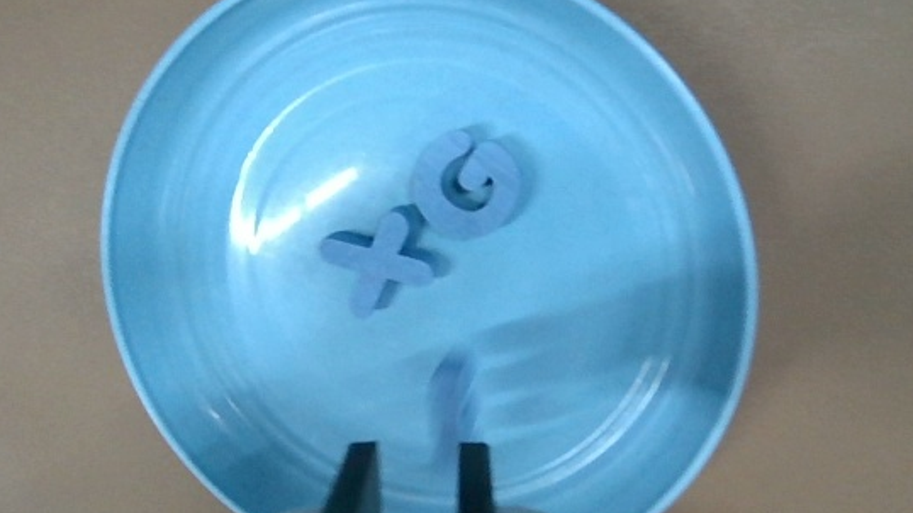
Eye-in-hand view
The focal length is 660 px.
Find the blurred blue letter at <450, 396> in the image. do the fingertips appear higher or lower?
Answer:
lower
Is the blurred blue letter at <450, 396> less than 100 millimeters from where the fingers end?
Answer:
yes
